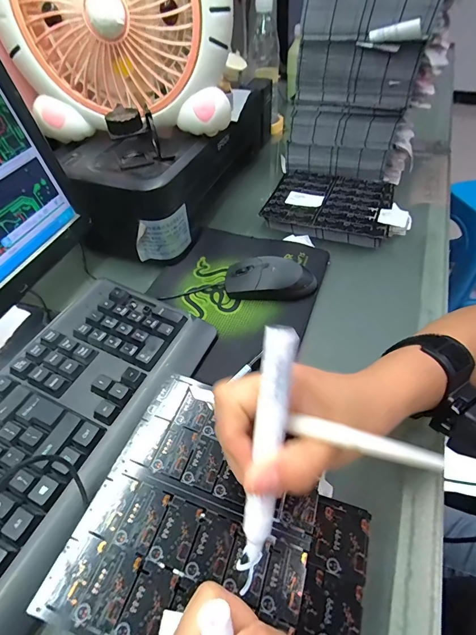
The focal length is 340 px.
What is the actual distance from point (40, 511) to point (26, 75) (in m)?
0.48

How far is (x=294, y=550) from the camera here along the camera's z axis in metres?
0.22

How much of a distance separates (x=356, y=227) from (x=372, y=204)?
0.239 feet

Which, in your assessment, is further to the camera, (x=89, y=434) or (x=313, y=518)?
(x=89, y=434)

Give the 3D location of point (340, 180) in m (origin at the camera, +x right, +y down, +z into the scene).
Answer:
(0.177, -0.238, 0.581)

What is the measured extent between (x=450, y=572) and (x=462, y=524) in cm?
7.0

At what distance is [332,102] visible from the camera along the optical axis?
52.6cm

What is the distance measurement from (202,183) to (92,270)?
0.699 ft

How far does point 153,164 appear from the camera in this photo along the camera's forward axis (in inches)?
16.25

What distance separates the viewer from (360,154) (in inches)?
22.51

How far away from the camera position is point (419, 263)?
463 mm

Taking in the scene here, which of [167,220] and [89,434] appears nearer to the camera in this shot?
[89,434]

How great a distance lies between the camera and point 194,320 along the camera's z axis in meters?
0.38

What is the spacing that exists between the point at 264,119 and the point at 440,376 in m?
0.64

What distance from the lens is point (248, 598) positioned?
7.80 inches

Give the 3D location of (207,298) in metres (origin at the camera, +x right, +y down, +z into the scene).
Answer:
(-0.040, -0.024, 0.432)

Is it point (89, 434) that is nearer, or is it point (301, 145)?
point (89, 434)

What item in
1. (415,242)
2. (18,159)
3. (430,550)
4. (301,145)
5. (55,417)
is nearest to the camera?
(430,550)

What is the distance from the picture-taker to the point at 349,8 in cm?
43.2

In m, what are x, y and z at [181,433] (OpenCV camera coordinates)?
(-0.044, 0.090, 0.261)

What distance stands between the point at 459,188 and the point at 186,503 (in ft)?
5.14

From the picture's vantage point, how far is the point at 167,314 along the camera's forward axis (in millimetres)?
373

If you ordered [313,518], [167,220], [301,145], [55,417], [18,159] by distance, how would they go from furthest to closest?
1. [301,145]
2. [167,220]
3. [18,159]
4. [55,417]
5. [313,518]
